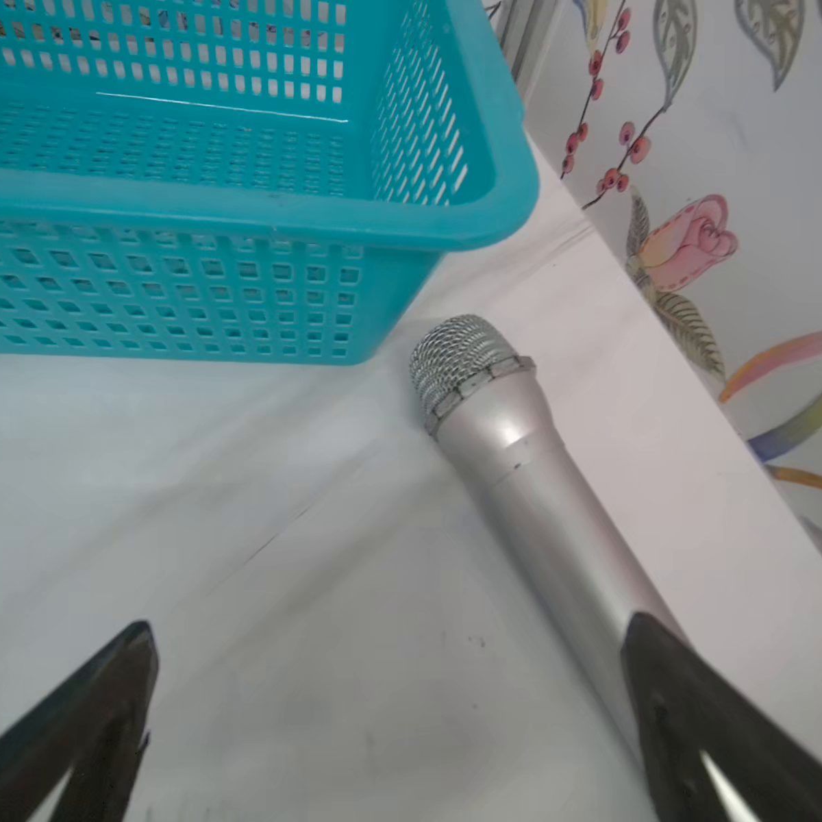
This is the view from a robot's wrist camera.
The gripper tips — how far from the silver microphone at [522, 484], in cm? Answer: approximately 9.3 centimetres
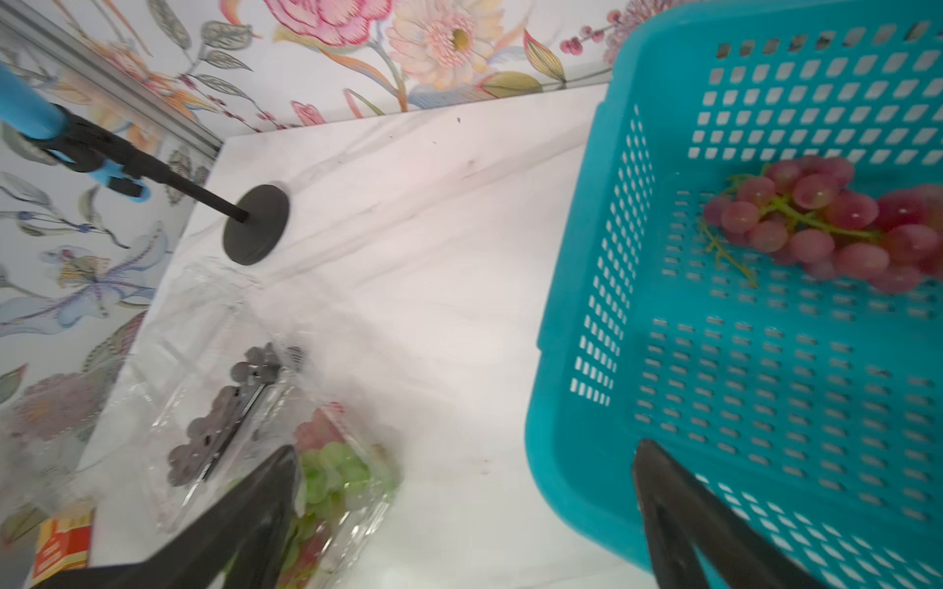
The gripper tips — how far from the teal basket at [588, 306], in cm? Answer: approximately 11.1 centimetres
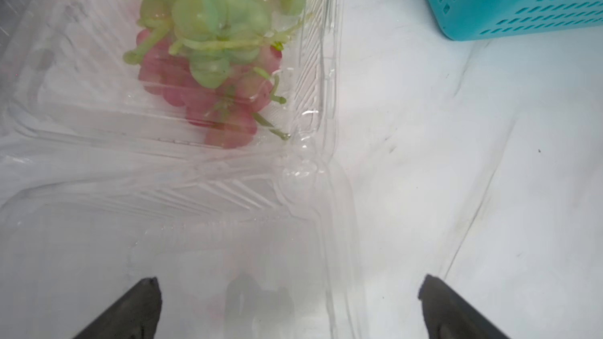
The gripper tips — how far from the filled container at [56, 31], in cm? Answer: approximately 20.6 centimetres
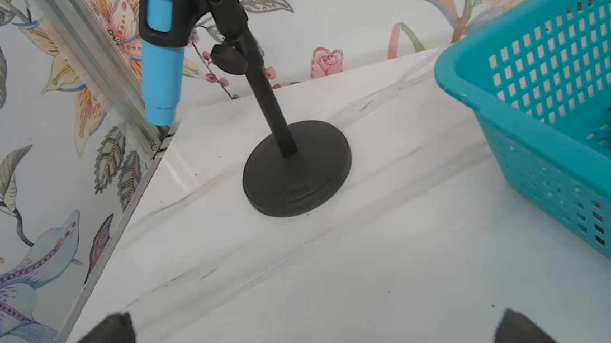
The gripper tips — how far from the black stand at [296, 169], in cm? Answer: approximately 25.5 centimetres
